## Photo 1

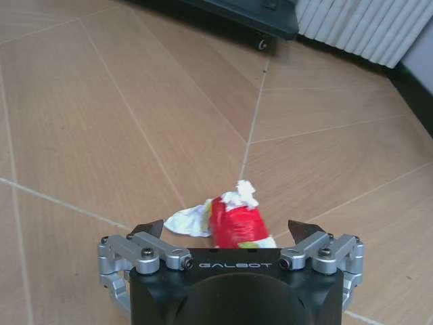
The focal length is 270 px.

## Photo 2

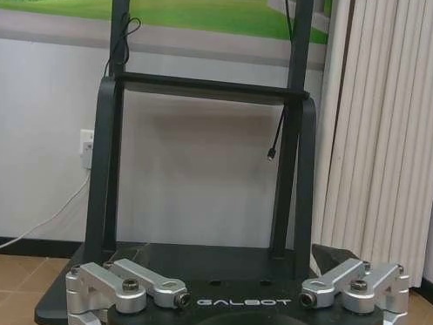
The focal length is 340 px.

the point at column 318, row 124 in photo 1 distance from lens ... 52 centimetres
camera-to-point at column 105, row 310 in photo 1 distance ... 20 centimetres
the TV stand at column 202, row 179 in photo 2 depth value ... 114 centimetres
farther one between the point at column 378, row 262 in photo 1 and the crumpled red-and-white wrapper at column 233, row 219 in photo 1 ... the point at column 378, row 262 in photo 1
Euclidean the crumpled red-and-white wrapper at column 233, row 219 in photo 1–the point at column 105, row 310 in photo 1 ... 12 centimetres
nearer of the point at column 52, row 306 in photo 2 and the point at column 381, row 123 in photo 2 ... the point at column 52, row 306 in photo 2
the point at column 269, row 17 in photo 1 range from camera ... 64 centimetres
